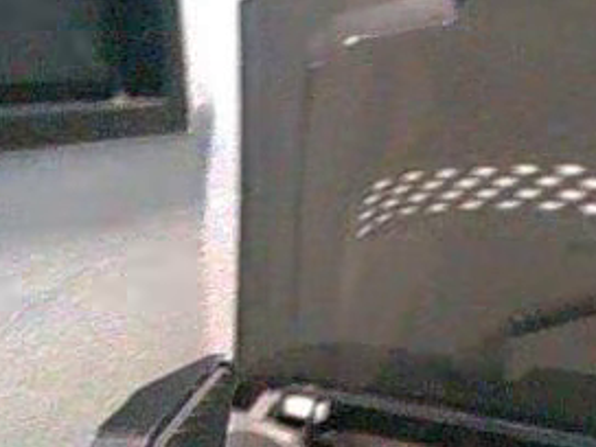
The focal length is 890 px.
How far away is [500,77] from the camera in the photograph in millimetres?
429

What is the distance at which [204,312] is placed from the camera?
2.479 ft

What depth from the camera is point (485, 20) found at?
429mm

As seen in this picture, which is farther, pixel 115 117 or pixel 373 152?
pixel 115 117

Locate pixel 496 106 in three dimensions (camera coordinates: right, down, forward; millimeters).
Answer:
(99, -58, 433)

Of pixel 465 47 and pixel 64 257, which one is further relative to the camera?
pixel 64 257

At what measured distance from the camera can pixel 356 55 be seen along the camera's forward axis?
476 millimetres

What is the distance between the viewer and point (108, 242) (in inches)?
26.03

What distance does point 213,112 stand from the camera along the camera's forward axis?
0.721 metres

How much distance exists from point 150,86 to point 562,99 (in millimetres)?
364

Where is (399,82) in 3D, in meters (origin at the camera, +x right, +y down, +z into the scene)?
(0.054, -0.074, 0.463)

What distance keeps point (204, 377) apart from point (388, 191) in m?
0.380

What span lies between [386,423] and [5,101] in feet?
1.104

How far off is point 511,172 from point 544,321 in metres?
0.079

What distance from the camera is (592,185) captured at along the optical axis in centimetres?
41.1

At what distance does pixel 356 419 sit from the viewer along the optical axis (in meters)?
0.496

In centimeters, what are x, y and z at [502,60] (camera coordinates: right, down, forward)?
(10.1, -8.0, 42.7)

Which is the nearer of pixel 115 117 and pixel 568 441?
pixel 568 441

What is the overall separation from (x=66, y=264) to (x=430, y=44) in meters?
0.315

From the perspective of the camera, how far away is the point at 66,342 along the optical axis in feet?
2.089

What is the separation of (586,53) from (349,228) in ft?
0.536
